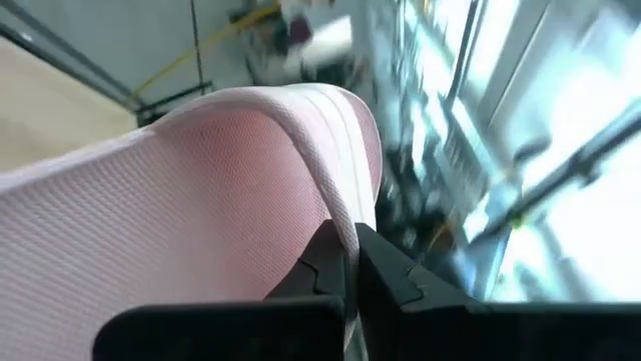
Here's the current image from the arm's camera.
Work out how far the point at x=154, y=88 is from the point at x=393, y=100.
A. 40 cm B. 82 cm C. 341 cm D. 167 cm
C
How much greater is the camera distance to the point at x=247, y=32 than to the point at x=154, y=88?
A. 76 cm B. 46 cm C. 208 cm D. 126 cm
C
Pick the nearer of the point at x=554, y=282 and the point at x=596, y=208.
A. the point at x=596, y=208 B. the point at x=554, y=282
A
